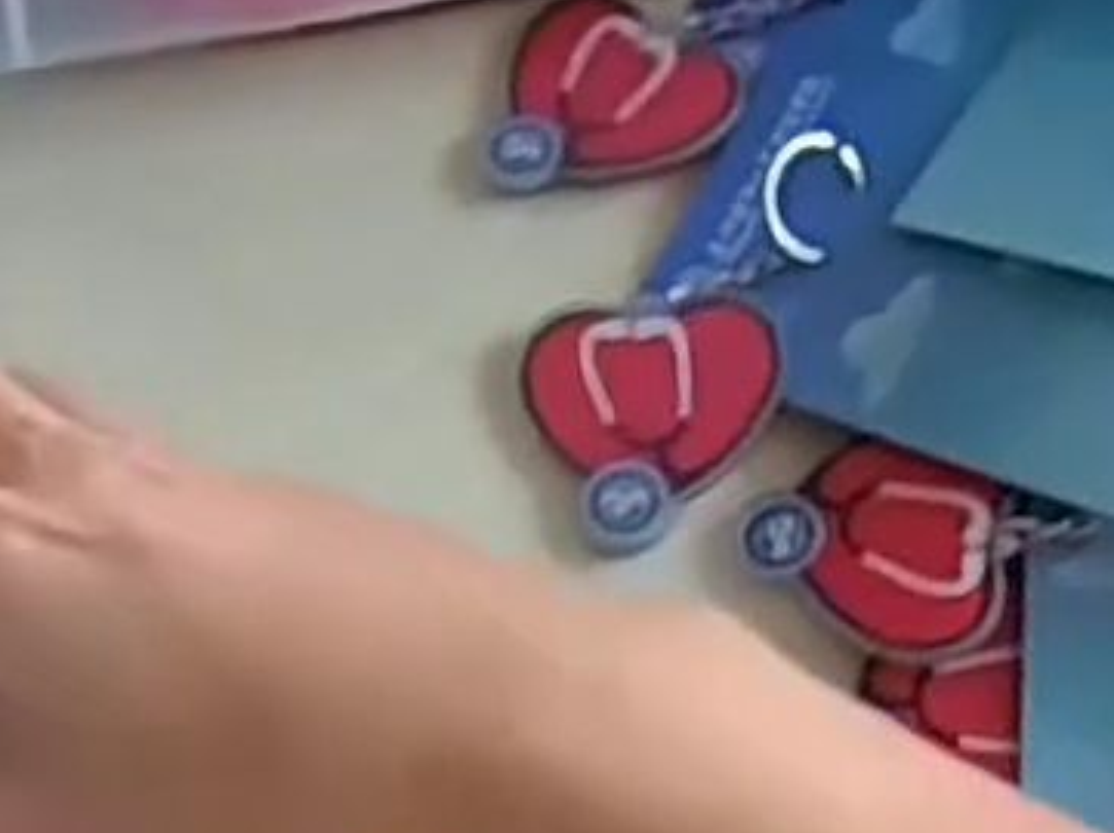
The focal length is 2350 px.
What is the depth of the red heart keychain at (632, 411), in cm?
46.2
